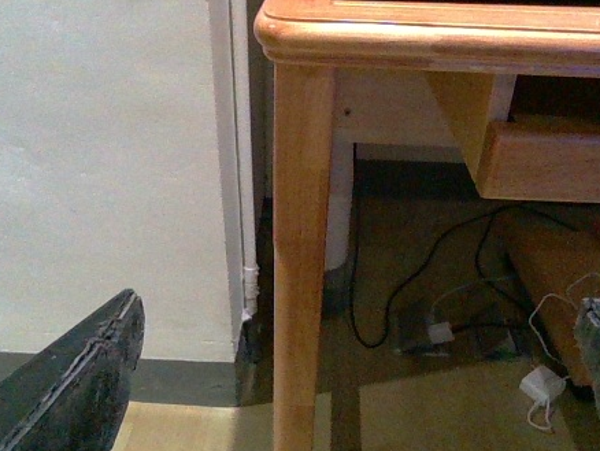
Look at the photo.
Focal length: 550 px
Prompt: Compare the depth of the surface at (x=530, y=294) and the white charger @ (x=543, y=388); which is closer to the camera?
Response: white charger @ (x=543, y=388)

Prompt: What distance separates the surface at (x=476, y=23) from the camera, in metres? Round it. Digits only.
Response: 0.31

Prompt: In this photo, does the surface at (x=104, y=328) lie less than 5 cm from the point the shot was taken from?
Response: no

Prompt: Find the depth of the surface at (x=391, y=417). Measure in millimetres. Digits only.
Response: 941

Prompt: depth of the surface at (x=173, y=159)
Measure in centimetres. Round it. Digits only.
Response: 71

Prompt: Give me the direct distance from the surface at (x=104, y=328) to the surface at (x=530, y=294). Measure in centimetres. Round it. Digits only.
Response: 115

